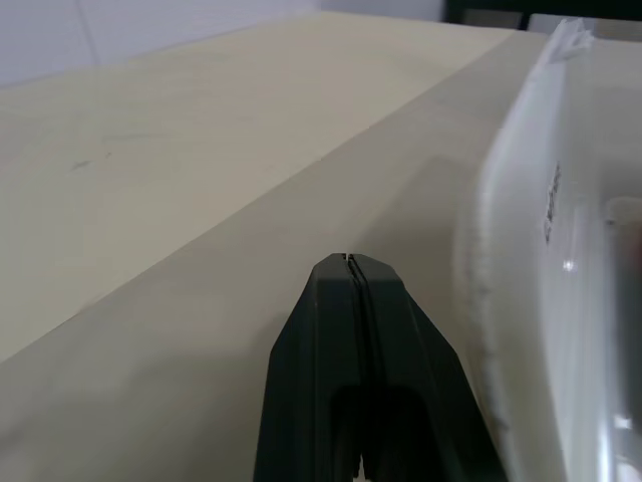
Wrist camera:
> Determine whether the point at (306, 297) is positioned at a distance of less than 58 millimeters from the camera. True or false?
False
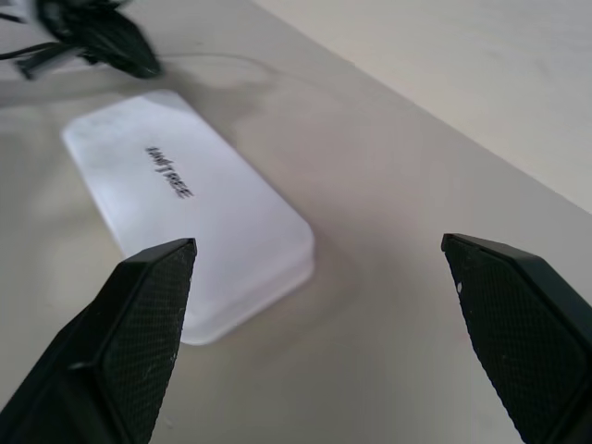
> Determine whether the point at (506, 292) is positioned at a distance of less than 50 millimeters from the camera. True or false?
False
